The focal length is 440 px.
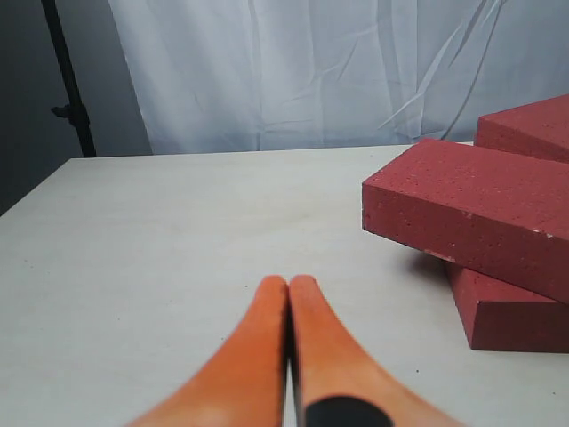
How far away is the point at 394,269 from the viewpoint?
420mm

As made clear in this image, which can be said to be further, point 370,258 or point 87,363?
point 370,258

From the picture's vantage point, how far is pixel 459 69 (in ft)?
2.06

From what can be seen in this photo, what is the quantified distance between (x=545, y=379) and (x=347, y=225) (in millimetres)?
235

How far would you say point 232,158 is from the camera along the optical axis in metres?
0.68

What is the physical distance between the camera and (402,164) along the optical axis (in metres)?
0.38

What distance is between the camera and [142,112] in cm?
71.2

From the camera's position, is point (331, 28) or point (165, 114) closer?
point (331, 28)

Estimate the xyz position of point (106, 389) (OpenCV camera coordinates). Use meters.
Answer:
(-0.129, 0.143, 0.324)

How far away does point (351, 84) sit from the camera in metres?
0.65

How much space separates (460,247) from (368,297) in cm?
9.9

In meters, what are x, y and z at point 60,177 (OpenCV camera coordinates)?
(-0.331, -0.024, 0.656)

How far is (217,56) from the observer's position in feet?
2.14

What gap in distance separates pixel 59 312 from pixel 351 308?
0.860ft

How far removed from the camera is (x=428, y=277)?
406 millimetres

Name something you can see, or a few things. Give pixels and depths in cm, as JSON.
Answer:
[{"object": "tilted brick", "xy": [480, 208], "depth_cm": 31.0}, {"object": "black stand", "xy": [68, 80], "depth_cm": 69.7}]

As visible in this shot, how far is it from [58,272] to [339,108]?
439 mm

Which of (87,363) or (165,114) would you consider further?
(165,114)
